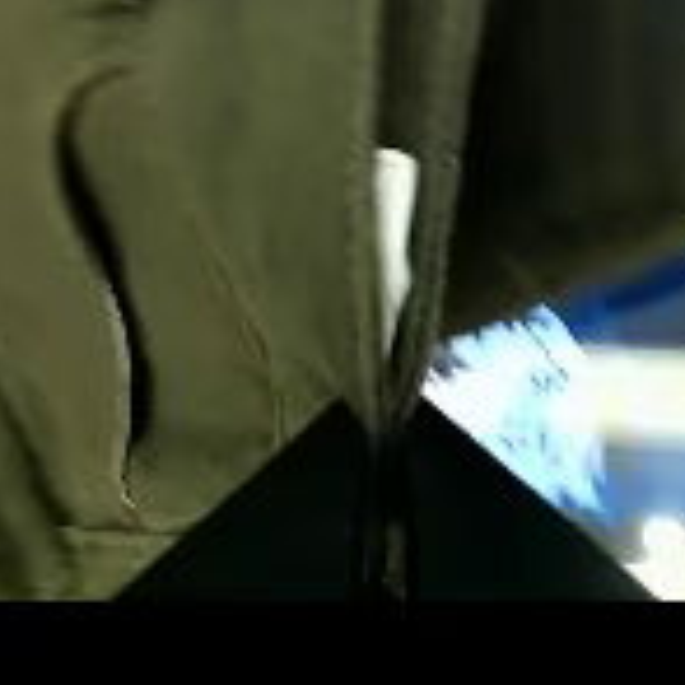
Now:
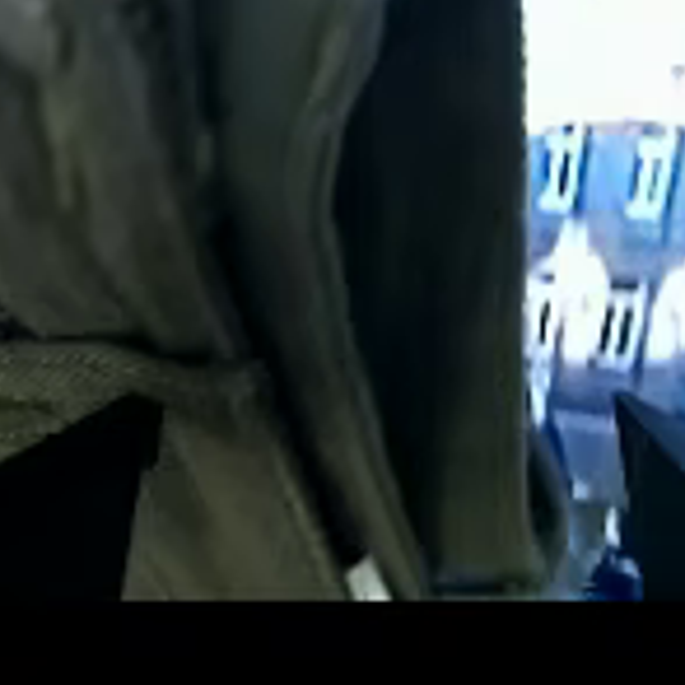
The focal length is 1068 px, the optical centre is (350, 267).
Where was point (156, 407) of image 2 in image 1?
moved
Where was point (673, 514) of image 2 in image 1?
on the gripper
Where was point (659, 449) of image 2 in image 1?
on the gripper
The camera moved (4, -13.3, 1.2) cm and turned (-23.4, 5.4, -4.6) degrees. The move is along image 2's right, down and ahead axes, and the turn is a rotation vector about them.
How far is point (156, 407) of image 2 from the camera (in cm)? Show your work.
Same point in image 1: it moved, so can't triangulate
Depth ~ 19.3 cm
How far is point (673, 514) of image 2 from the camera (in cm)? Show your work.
Same point in image 1: it moves with the camera, so can't triangulate
Depth ~ 16.6 cm
